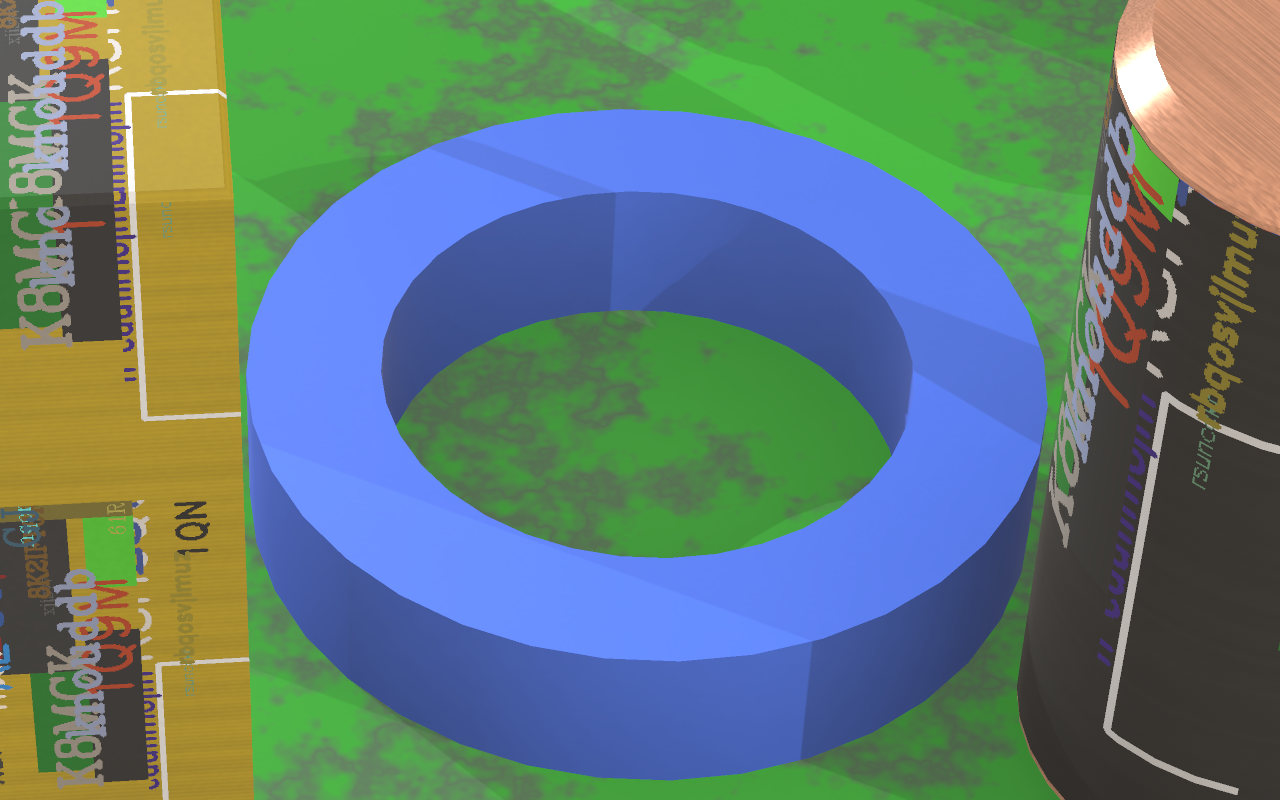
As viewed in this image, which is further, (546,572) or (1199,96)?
(546,572)

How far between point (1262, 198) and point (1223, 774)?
94 millimetres

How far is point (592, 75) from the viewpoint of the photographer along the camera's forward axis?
2.245 ft

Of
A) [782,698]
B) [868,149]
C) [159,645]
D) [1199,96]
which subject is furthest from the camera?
[868,149]

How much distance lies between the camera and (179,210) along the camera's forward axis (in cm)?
39.4

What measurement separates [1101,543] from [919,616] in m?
0.04

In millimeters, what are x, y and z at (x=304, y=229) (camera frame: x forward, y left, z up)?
(654, 52, 26)

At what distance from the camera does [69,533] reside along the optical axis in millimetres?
422

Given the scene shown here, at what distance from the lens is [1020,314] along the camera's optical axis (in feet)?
2.00

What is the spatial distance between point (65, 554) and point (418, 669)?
0.15 meters

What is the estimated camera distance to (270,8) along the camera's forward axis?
0.69 meters

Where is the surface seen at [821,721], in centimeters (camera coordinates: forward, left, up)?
(57.5, -2.5, -4.4)

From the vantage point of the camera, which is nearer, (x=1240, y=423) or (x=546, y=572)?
(x=1240, y=423)

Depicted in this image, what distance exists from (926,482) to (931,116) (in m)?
0.11

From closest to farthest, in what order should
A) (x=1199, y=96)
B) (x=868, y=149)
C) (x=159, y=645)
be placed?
(x=159, y=645) < (x=1199, y=96) < (x=868, y=149)

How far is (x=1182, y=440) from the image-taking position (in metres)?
0.51

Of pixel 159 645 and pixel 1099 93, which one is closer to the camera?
pixel 159 645

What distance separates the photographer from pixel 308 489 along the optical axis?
0.58 meters

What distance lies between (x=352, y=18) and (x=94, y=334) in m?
0.29

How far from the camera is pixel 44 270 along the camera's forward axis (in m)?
0.40

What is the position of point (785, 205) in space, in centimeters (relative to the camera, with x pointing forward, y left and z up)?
(62.6, -2.2, 2.9)

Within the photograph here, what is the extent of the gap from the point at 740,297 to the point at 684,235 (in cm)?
1.4

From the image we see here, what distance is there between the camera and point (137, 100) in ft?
1.32
